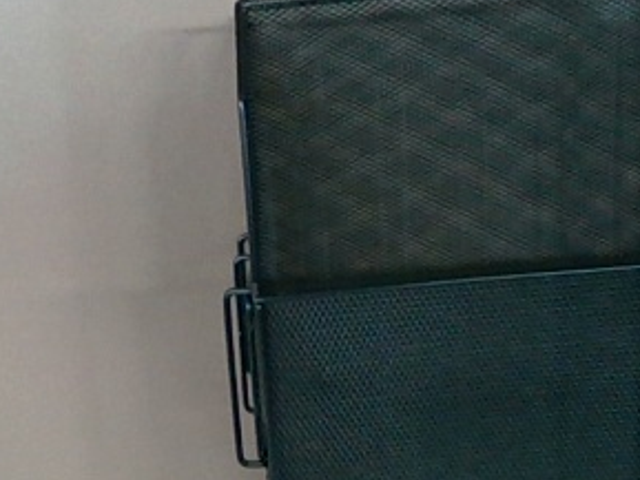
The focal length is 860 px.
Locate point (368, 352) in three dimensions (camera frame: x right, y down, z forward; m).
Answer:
(0.029, 0.071, 0.547)

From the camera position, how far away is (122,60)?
1.649 feet

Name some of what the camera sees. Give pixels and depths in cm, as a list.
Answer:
- basket [521, 317]: 55.2 cm

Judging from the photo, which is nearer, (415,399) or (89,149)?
(89,149)

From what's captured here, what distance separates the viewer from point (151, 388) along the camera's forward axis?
0.542 m

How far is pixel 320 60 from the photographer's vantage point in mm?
512

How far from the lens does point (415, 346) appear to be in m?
0.549

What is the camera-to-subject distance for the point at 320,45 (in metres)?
0.510

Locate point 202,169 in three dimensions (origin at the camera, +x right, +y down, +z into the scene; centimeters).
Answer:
(-7.2, -4.3, 51.9)

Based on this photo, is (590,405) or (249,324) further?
(590,405)

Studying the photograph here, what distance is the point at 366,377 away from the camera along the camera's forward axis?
549mm

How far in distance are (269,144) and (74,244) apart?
0.135 m

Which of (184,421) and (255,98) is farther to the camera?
(184,421)

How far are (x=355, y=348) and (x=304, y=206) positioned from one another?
96mm

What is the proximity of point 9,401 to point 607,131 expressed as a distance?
1.332ft

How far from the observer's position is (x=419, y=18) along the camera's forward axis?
1.684 ft

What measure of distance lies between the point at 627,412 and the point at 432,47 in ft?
0.857

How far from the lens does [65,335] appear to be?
0.530 meters
